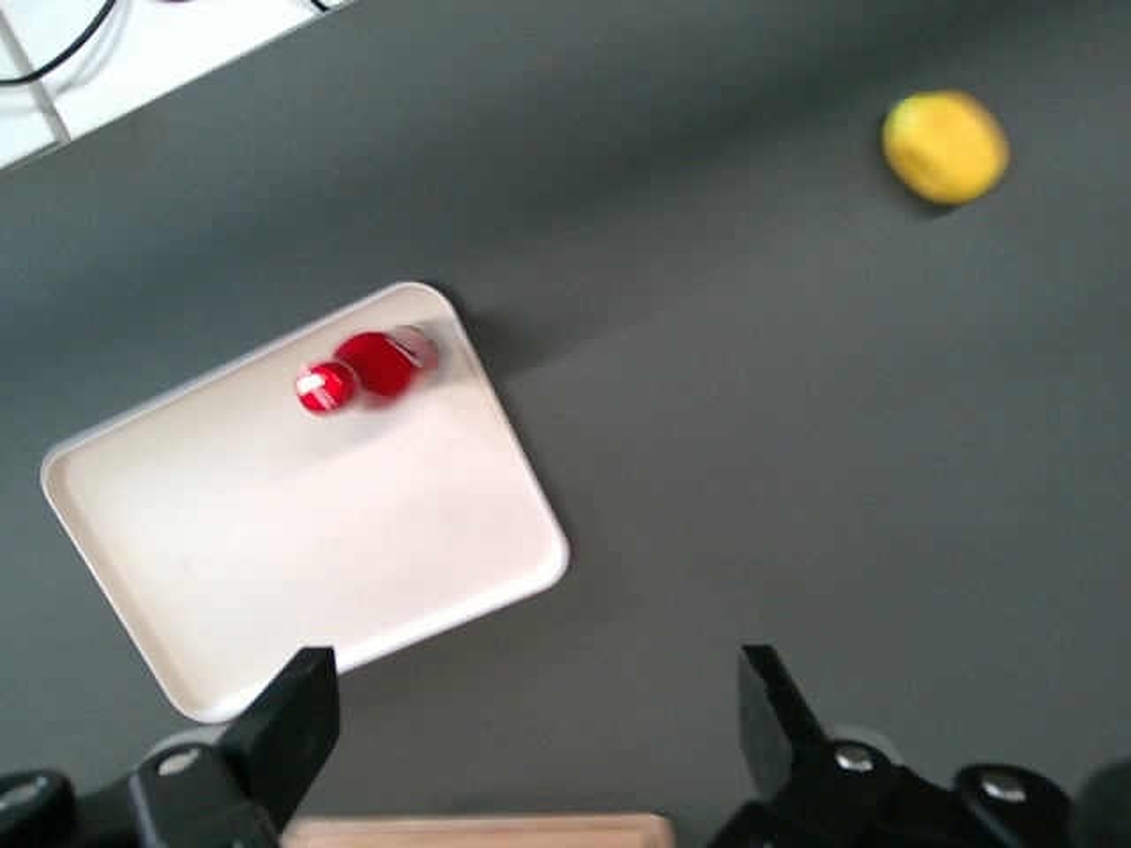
Query: how far is it the bottle at pixel (363, 371) to the tray at pixel (303, 530)
(in centimetres) Round it. Digits only.
Result: 18
Query: Determine the physical width of the tray. (in centimetres) Round it. Digits only.
Result: 38
Query: Which one's nearer, the tray or the bottle?
Result: bottle
